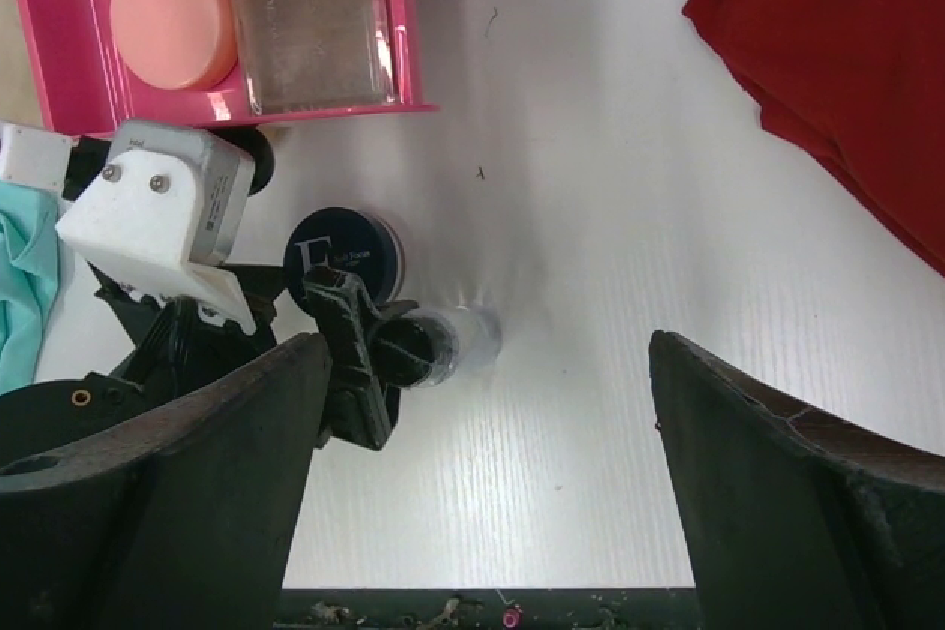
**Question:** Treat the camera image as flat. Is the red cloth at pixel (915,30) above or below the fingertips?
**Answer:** Above

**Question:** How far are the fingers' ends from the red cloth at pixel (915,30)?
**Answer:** Roughly 25.3 cm

